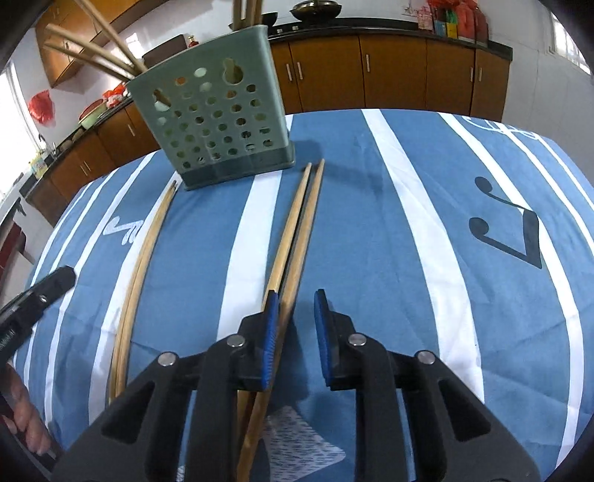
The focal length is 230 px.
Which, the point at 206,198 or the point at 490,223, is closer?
the point at 490,223

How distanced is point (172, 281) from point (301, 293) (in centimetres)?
10.3

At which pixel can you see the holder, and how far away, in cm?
[214,122], 17.5 cm

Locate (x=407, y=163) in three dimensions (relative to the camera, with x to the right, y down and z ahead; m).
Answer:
(0.111, -0.078, 0.197)

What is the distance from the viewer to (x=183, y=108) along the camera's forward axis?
158 millimetres

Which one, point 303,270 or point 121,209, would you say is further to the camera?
point 121,209

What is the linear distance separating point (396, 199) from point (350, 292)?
0.295 ft

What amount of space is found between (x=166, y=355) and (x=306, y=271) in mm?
100

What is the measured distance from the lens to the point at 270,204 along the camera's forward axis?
0.191 metres

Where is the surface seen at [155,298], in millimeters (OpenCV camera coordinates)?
(-112, 45, 152)

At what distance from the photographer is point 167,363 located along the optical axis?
6.0 centimetres

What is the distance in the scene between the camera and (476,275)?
0.383ft

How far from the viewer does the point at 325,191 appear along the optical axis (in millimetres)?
189

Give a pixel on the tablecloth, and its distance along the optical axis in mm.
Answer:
[408,241], 144 mm

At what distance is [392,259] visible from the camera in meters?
0.139

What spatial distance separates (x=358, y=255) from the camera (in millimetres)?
146

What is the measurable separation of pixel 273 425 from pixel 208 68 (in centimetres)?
24.3

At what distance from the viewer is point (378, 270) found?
136 mm
